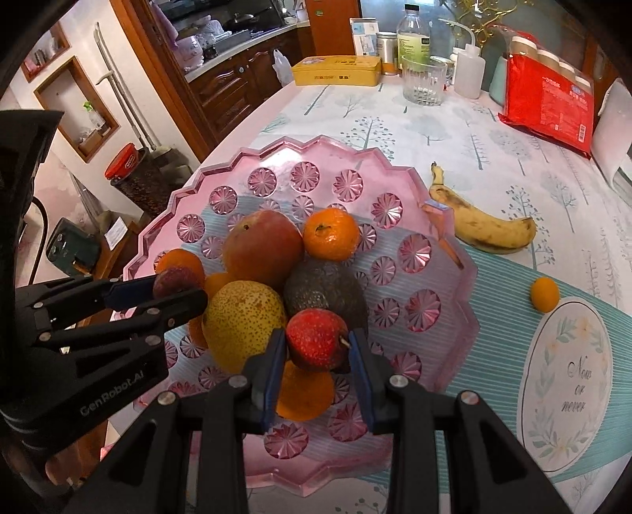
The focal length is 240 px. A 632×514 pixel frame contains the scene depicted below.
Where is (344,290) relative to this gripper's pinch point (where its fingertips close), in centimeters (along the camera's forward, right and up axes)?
(2.5, 1.7, 2.5)

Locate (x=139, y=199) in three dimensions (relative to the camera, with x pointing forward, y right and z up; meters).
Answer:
(0.947, -0.902, 0.369)

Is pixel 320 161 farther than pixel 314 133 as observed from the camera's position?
No

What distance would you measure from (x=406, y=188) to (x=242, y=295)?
140 mm

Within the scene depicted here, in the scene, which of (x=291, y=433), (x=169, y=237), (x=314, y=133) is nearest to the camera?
(x=291, y=433)

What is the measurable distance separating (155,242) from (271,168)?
0.137 m

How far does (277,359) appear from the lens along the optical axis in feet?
0.312

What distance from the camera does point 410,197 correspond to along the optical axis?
0.549 feet

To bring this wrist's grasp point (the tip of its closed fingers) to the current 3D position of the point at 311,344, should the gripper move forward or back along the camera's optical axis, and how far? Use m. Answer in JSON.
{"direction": "back", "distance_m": 0.021}

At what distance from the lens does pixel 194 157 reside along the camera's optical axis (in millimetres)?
1067

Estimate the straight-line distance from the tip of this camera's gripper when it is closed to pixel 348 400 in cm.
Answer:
5.3

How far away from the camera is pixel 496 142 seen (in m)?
0.269

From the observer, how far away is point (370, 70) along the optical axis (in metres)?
0.345

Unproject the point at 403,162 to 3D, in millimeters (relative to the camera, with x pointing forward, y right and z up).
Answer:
(266, 107, 137)

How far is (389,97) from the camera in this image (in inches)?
13.80

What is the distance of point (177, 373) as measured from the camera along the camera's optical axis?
0.523 feet

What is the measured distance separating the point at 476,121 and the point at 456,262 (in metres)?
0.364

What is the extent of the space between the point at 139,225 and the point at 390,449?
1.473 metres

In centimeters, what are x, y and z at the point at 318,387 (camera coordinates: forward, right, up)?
(12.8, 0.1, -6.6)

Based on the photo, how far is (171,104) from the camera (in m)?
0.729

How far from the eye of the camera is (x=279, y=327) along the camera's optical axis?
14.5 cm

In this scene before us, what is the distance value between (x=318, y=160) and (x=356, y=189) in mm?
45

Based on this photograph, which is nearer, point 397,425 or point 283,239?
point 397,425

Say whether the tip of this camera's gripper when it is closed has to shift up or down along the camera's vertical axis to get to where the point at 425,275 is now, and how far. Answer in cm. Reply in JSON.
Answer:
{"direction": "up", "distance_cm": 3.4}

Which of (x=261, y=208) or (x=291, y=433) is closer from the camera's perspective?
(x=291, y=433)

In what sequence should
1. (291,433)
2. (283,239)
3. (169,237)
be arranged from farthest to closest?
(169,237) > (283,239) > (291,433)

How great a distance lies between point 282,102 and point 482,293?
46.8cm
